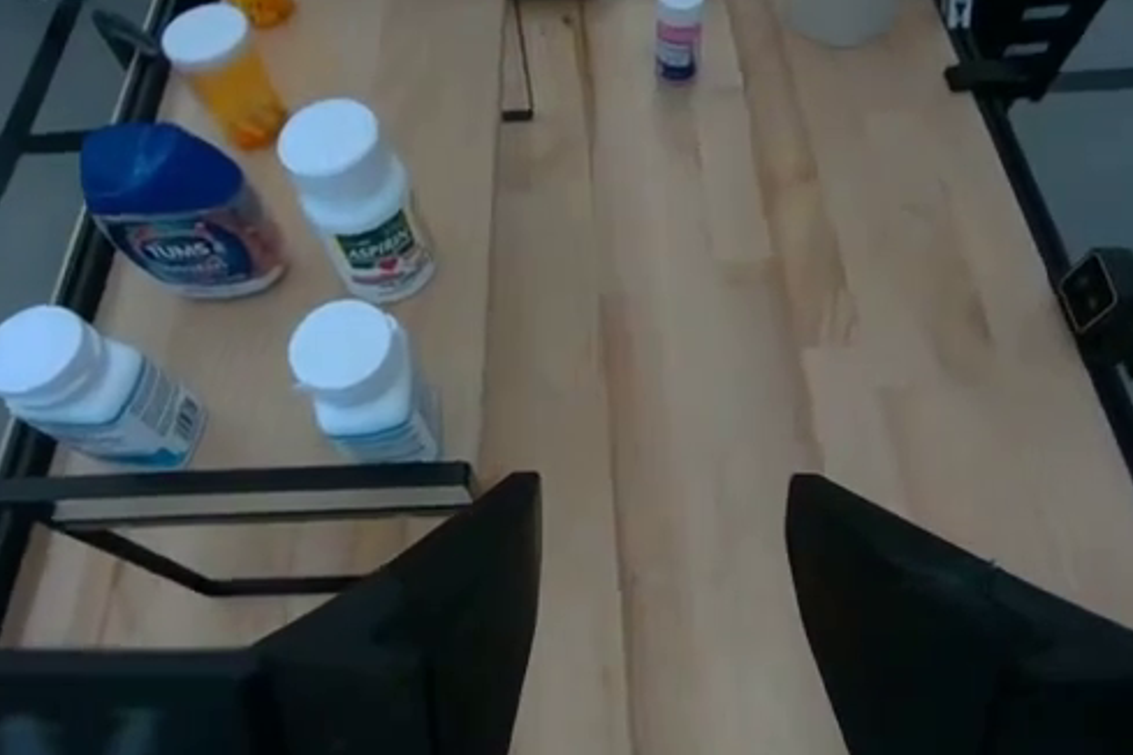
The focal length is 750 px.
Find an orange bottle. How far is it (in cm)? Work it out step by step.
Pixel: (209, 49)
Opposite edges: (198, 93), (260, 62)
Size in pixels = √((260 − 198)² + (93 − 62)²) = 69 px
True size ≈ 3.7 cm
Distance = focal length × true size / size in pixels = 750 × 3.7 / 69 = 40.2 cm
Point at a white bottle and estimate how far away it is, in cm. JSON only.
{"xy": [75, 380], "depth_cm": 28.7}
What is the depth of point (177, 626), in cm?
45.8
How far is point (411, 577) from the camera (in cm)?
7.3
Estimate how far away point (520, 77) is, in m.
0.674
